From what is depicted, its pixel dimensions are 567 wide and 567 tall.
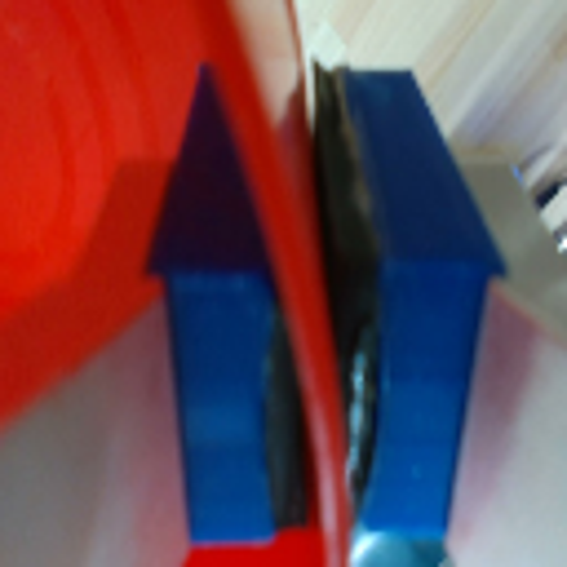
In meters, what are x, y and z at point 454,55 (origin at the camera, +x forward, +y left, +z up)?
(0.602, -0.185, 0.186)

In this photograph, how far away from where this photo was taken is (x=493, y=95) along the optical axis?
61.6 centimetres

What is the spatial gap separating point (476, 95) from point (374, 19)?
13.5cm

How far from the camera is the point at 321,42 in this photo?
588mm

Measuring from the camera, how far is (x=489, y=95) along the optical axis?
0.617m

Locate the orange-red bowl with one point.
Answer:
(90, 201)

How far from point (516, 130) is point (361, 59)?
19.4cm

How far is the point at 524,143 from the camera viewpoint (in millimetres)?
644

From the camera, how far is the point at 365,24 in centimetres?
58.3

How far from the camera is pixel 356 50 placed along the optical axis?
1.950 feet

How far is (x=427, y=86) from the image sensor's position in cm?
60.8

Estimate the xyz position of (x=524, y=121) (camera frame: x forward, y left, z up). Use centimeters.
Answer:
(63.1, -27.5, 13.7)

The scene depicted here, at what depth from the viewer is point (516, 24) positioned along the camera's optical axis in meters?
0.582
